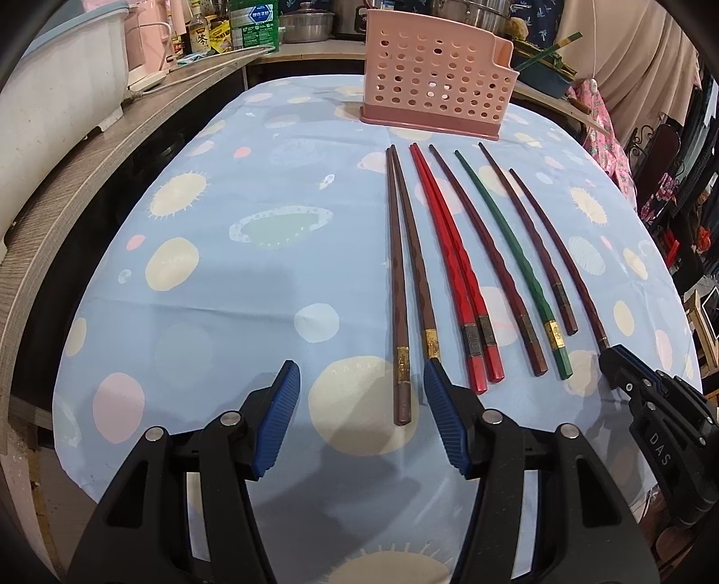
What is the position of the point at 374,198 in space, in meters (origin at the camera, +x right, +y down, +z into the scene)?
(0.011, -0.072, 0.206)

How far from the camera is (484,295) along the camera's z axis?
0.163 metres

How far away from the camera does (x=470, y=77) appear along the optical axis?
8.81 inches

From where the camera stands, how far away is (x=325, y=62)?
482 mm

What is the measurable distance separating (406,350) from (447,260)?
0.069m

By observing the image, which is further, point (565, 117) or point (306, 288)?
point (565, 117)

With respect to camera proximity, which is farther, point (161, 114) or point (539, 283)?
point (161, 114)

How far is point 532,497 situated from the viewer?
0.096m

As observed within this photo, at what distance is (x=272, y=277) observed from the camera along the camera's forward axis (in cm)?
16.3

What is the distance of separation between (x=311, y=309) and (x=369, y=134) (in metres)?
0.216

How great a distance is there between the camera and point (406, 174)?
0.226 m

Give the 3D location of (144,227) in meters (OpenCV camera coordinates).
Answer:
(-0.188, -0.055, 0.183)

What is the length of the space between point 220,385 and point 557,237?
0.901 ft

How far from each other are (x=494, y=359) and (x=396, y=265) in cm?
8.2

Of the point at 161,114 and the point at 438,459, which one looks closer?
the point at 438,459

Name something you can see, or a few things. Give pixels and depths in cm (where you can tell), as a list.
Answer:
- pink perforated utensil basket [432,86]: 24.0 cm
- white tub [54,81]
- wooden counter [90,166]

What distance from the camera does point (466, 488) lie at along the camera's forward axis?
0.103m

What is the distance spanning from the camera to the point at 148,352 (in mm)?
129
